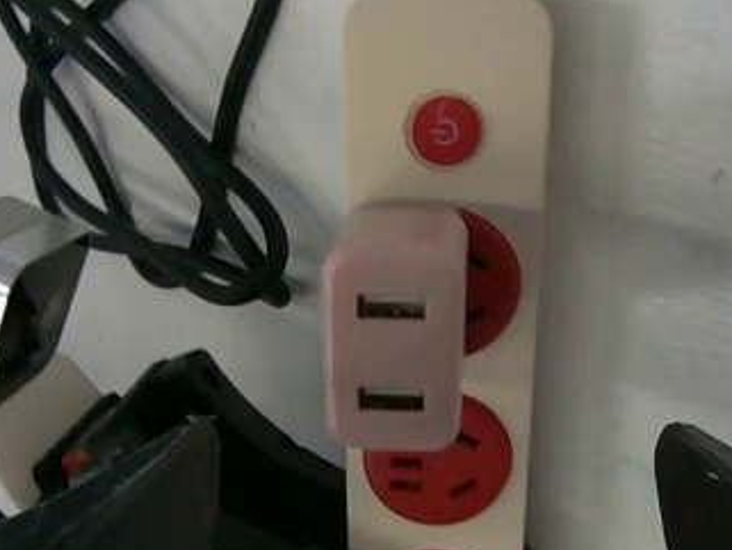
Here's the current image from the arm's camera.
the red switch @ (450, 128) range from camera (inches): 8
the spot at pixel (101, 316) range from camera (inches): 16
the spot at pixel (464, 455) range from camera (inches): 8
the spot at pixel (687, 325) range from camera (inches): 8
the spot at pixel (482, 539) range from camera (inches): 9
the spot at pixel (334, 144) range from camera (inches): 11
